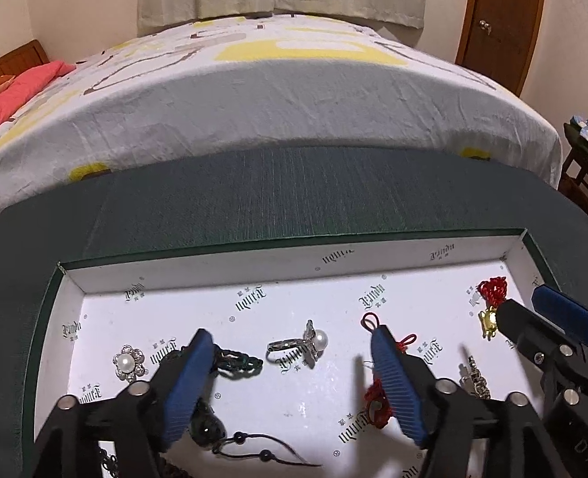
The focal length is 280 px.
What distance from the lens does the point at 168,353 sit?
131mm

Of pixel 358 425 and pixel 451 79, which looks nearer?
pixel 358 425

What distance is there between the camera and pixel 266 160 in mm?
288

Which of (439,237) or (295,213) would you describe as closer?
(439,237)

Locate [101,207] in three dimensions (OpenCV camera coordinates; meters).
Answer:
(-0.206, -0.038, 0.241)

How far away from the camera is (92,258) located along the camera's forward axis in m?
0.135

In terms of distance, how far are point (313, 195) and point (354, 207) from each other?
38 millimetres

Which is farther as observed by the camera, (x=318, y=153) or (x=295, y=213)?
(x=318, y=153)

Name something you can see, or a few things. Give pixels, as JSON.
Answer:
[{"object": "silver pearl ring", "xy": [304, 344]}]

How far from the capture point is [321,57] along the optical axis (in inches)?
10.94

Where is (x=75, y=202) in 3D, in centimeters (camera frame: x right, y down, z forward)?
(-26.3, -5.1, 25.2)

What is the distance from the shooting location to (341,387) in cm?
12.2

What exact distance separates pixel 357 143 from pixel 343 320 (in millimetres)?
247

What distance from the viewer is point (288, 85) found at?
0.930 ft

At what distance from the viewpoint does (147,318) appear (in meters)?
0.144

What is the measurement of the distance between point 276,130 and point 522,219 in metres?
0.309

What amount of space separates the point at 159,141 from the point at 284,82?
0.167 m

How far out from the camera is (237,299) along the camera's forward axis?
0.154m
